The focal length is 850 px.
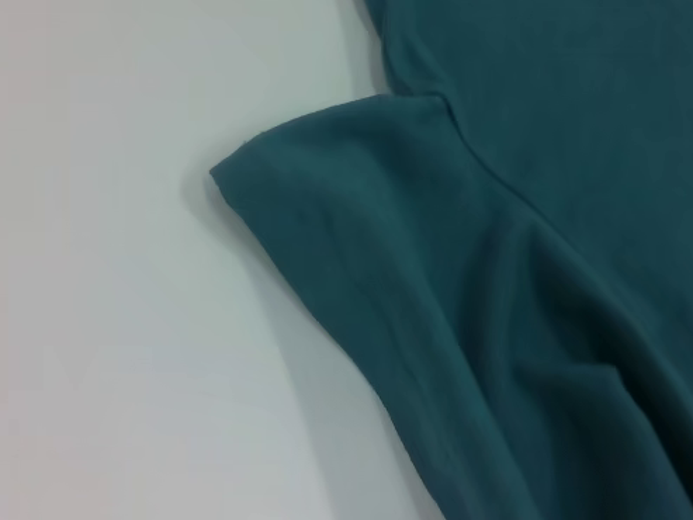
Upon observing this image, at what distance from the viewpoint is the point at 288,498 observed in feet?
0.678

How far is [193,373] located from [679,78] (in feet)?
0.746

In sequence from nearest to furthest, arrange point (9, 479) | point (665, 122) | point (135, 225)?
point (9, 479) → point (135, 225) → point (665, 122)

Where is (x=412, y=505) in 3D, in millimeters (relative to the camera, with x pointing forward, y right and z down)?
(212, 16, 60)

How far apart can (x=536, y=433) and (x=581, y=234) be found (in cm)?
7.4

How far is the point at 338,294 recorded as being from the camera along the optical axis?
0.237 meters

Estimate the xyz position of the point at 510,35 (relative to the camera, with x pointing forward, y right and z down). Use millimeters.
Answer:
(329, 63, -87)

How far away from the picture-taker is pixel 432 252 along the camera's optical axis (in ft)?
0.834

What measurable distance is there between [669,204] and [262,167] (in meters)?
0.140

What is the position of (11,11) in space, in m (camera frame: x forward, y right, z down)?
(0.286, -0.111, -0.083)

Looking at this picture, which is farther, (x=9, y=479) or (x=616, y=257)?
(x=616, y=257)

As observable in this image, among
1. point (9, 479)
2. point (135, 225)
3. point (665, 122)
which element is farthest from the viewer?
point (665, 122)

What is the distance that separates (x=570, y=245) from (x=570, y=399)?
5.3 cm

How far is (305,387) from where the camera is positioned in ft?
0.738

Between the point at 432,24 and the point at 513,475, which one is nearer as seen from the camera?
the point at 513,475

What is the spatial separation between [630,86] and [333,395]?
18.1cm

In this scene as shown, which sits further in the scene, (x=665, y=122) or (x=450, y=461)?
(x=665, y=122)

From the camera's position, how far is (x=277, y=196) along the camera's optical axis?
0.808 ft

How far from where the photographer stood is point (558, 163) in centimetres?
29.1

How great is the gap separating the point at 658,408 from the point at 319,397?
91mm

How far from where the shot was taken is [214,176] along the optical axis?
0.830 ft

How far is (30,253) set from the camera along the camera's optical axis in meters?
0.233

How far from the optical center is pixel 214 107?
0.278m
